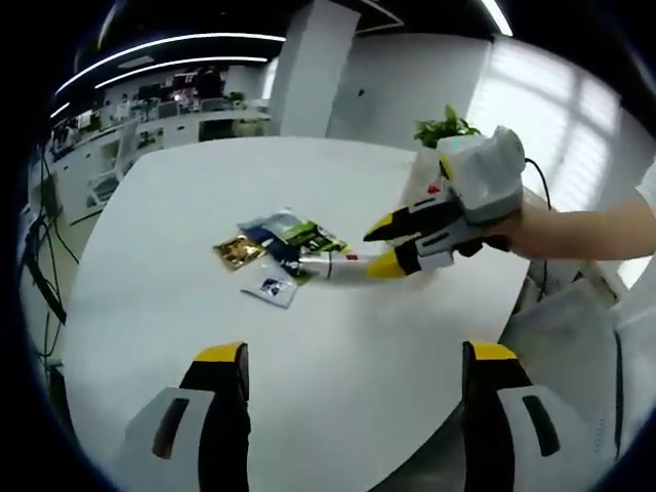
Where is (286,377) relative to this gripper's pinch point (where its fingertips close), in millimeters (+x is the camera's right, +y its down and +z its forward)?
(-56, 67, 48)

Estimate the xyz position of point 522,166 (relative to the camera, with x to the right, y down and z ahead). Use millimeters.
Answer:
(134, -66, 118)

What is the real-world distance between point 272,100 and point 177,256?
116.50 inches

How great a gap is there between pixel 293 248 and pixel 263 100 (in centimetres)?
528.3

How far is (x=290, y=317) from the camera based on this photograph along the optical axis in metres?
0.23

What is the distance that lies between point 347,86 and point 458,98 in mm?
1809

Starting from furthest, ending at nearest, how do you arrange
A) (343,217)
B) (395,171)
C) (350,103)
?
(350,103)
(395,171)
(343,217)

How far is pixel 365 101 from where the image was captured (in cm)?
261.3

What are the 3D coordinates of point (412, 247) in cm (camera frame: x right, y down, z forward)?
(6.3, -0.5, 20.8)

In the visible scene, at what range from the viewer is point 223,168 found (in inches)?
20.03

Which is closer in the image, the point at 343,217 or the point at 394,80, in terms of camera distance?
the point at 343,217

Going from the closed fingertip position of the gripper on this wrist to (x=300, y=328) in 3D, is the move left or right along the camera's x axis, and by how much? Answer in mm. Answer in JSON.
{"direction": "left", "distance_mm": 49}

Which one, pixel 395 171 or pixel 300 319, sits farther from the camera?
pixel 395 171

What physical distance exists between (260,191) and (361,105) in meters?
3.06

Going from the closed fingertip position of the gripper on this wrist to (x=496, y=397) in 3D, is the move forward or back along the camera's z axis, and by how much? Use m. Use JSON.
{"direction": "back", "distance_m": 0.070}

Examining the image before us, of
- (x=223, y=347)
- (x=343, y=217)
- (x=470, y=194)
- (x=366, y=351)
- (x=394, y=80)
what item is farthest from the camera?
(x=394, y=80)

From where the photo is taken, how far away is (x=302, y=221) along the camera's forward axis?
14.81 inches

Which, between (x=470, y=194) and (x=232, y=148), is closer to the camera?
(x=470, y=194)

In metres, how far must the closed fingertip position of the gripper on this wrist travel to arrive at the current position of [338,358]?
0.10

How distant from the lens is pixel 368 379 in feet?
0.62

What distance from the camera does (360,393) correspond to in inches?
6.95

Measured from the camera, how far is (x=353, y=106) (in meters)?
2.78

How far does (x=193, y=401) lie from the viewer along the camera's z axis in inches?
1.90

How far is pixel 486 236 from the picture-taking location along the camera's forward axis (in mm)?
172

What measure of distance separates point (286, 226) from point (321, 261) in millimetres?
121

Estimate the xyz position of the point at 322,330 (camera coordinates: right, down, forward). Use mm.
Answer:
(-29, 85, 225)

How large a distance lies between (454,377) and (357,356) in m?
0.12
